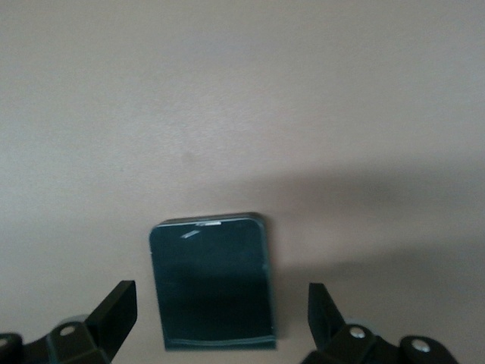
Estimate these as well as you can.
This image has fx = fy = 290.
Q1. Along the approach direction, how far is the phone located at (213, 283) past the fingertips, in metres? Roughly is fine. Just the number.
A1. 0.02

